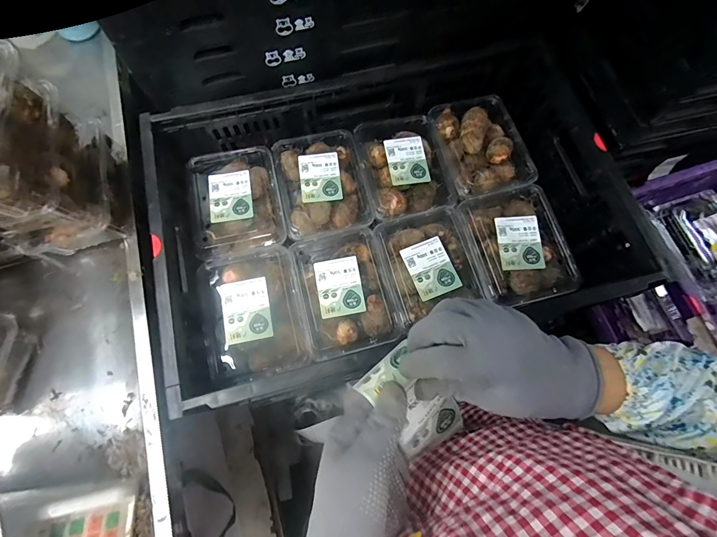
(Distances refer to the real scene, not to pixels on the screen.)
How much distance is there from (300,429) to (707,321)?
3.490 feet

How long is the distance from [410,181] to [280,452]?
913mm

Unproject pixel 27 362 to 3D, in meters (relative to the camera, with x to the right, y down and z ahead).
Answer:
(-0.444, 0.125, 0.476)

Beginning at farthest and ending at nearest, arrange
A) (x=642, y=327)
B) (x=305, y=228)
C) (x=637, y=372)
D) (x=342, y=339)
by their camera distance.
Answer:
(x=642, y=327) → (x=305, y=228) → (x=342, y=339) → (x=637, y=372)

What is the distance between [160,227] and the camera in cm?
43.6

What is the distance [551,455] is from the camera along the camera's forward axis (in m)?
0.245

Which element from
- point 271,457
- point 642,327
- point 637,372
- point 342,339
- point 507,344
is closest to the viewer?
point 507,344

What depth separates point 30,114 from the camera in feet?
1.244

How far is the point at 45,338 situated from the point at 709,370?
743mm

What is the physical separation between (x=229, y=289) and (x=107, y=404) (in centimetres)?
22.1

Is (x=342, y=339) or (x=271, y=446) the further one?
(x=271, y=446)

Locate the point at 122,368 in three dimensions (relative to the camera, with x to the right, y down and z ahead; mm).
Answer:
(-322, 136, 485)

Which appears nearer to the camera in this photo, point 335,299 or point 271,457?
point 335,299

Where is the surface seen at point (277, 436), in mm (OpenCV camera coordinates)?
(-247, 511, 1083)

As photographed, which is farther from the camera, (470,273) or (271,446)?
(271,446)

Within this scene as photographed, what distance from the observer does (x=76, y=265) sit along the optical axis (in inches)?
20.85

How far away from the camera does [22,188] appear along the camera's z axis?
14.59 inches

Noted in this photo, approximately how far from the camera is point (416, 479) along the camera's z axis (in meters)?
0.307

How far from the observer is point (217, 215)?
51.2 cm

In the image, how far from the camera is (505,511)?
0.215 meters

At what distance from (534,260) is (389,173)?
0.249m

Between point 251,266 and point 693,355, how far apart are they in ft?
1.561

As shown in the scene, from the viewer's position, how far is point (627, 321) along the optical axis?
66.0 cm
